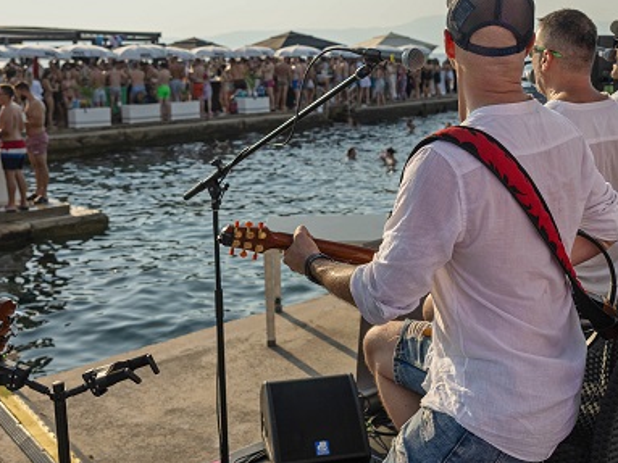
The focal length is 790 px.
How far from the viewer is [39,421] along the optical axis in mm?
4771

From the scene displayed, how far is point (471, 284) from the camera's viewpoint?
1.86 meters

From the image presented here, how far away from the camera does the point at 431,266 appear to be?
1816 millimetres

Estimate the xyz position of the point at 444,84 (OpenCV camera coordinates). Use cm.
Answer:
(655, -709, 3743)

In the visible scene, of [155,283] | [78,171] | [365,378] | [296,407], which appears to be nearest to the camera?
[296,407]

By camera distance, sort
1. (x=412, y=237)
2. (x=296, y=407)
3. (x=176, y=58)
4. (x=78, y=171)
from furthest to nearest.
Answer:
1. (x=176, y=58)
2. (x=78, y=171)
3. (x=296, y=407)
4. (x=412, y=237)

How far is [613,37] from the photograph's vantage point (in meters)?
5.11

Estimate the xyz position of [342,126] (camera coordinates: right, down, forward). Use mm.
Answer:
(1272, -3888, 29032)

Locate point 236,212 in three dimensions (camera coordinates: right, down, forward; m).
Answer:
(-1.34, -0.38, 14.92)

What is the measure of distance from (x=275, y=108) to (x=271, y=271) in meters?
23.4

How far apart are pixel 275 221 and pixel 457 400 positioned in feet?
11.1

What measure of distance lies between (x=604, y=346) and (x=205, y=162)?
64.7ft

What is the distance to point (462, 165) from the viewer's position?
1.78 m

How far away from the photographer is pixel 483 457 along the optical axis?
188 cm

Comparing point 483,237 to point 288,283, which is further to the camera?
point 288,283

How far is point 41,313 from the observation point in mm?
9453

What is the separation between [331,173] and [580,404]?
691 inches

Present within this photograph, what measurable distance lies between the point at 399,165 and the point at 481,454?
19391 mm

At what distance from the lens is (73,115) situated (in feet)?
76.5

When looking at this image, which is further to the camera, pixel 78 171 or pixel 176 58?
pixel 176 58

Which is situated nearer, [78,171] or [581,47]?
[581,47]

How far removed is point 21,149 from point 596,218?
11534 millimetres

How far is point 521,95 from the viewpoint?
1943 mm
